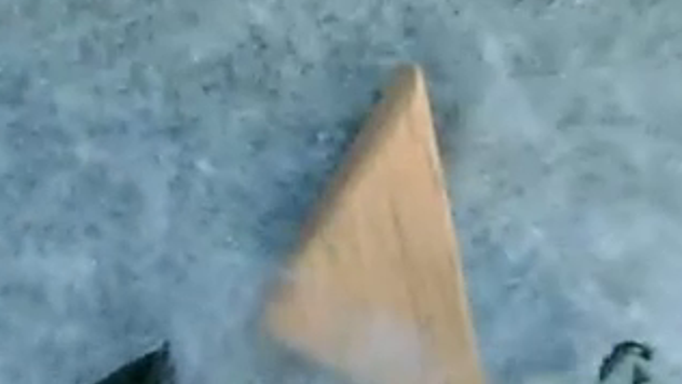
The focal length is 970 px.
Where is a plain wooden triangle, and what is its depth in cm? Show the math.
Position in the image: (383, 277)
Edges: (268, 294), (459, 256)
Size in the image = √((459 - 268)² + (294 - 256)²) = 195 px
Real size ≈ 2.3 cm
Distance from the camera = focal length · real size / size in the image = 970 · 2.3 / 195 = 11.4 cm
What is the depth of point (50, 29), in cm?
10.9
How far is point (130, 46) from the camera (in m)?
0.110
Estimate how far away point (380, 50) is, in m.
0.112
